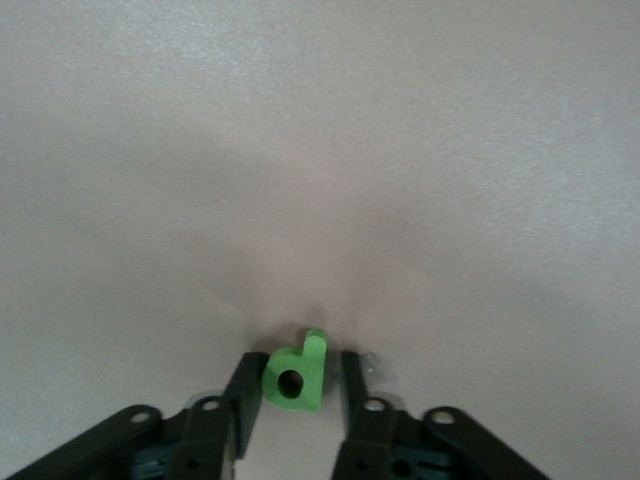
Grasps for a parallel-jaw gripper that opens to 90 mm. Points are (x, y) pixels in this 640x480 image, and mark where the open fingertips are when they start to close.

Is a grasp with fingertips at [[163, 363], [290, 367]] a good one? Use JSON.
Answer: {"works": false, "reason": "finger_hits_object"}

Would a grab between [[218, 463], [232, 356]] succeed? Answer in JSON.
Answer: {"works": false, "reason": "misses"}

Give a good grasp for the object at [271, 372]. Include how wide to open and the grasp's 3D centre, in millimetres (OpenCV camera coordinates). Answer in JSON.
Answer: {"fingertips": [[236, 344], [356, 382]], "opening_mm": 50, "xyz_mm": [-11, 47, 152]}

